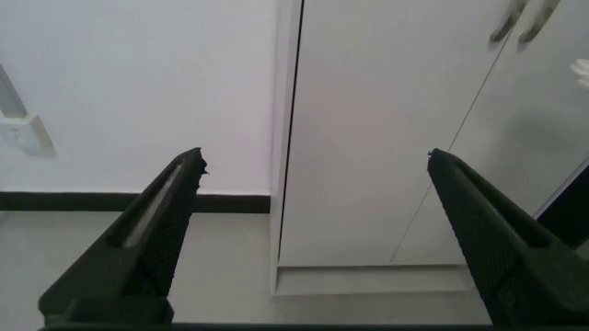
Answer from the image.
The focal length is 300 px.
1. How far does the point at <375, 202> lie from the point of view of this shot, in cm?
45.7cm
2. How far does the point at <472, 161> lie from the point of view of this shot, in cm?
42.1cm
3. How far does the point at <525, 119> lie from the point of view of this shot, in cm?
38.8cm
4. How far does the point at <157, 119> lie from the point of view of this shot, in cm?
58.2cm
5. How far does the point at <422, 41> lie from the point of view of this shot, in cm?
31.0cm
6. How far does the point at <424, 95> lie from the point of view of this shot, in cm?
34.9cm
